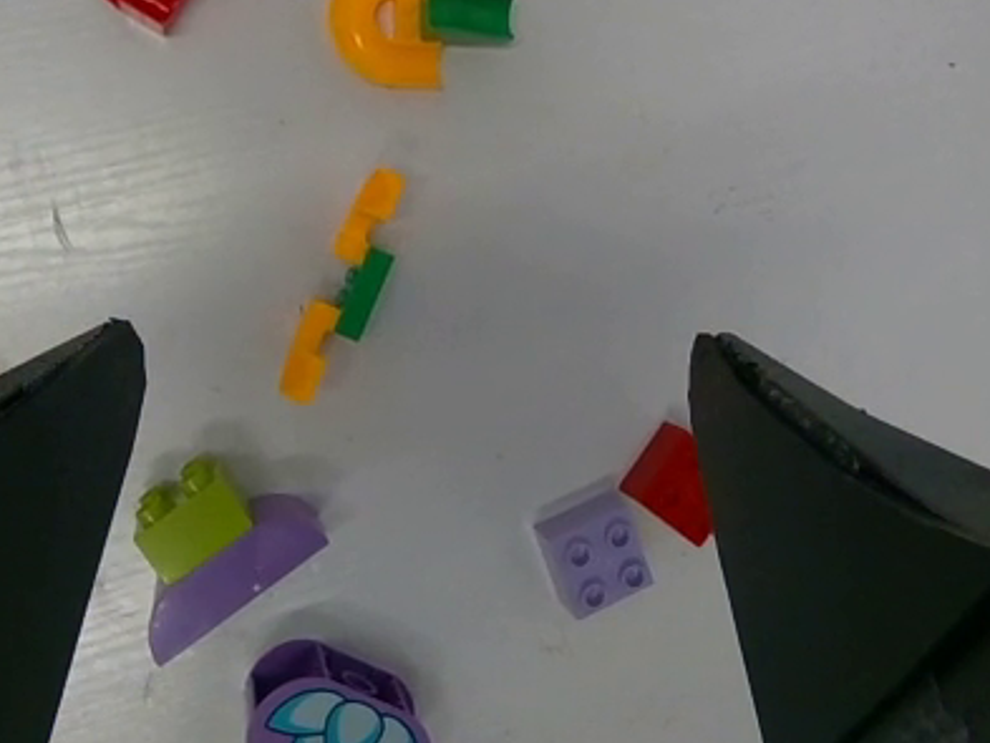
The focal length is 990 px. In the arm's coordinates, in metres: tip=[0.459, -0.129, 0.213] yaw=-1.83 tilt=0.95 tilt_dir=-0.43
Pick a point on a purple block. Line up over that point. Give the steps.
Purple block: at (285, 537)
Spot straight below the gripper: (310, 307)
Offset right in the image ~ -0.008 m
Offset up in the image ~ -0.072 m
Image right, in the arm's axes = (cos(yaw), sin(yaw)) = (cos(-1.83), sin(-1.83)) = (-0.256, -0.967)
Image up, in the arm's axes = (-sin(yaw), cos(yaw)) = (0.967, -0.256)
Move = offset right * image right + offset up * image up = -0.008 * (-0.256, -0.967) + (-0.072) * (0.967, -0.256) = (-0.068, 0.026) m
Goal = tip + move = (0.459, -0.129) + (-0.068, 0.026) = (0.391, -0.103) m
Length of the move = sqrt((-0.068)**2 + 0.026**2) = 0.073 m
Lined up to begin with (within 0.02 m)? 0.073 >= 0.02, so no
